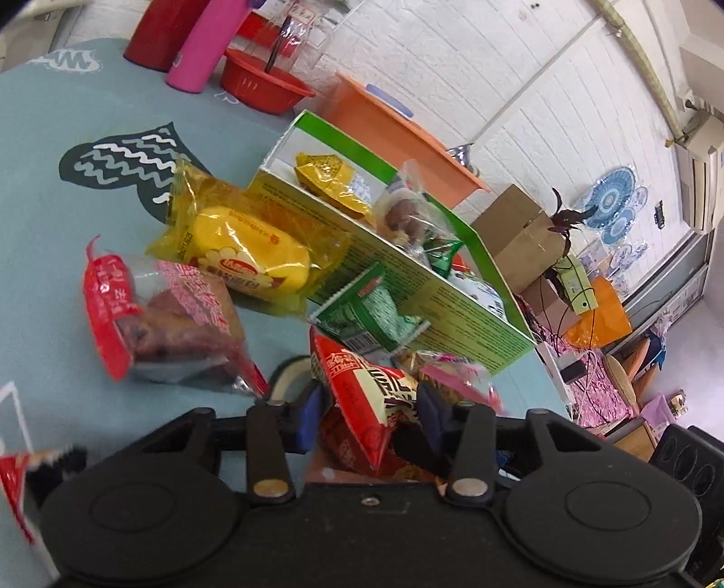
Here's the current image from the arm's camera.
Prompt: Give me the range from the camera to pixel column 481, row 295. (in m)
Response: about 0.299 m

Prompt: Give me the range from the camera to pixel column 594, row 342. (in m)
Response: about 1.228 m

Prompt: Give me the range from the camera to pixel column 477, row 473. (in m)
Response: about 0.064 m

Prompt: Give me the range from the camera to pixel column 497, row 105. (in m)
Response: about 0.677 m

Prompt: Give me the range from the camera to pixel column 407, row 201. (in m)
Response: about 0.216 m

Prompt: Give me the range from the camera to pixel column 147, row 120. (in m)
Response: about 0.242 m

